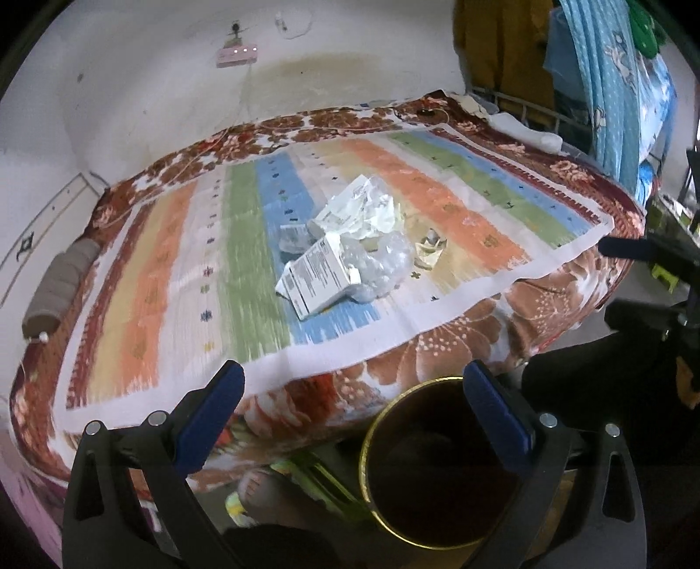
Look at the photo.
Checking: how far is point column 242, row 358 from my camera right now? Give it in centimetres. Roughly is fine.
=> Somewhere near 33 cm.
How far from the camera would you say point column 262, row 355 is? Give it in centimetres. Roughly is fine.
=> Estimated at 33 cm.
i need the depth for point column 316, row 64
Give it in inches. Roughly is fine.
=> Somewhere near 36 in.
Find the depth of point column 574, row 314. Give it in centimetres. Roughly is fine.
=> It's roughly 40 cm from the lens.
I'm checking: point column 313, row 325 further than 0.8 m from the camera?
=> No.
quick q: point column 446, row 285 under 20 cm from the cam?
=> No.
